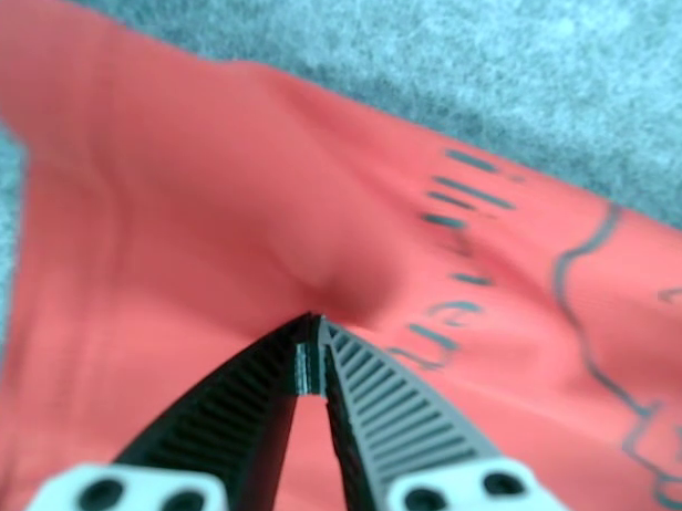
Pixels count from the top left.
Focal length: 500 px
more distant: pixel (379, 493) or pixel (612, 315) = pixel (612, 315)
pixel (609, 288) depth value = 134 millimeters
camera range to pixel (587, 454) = 149 millimeters
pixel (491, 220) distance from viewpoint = 131 millimeters
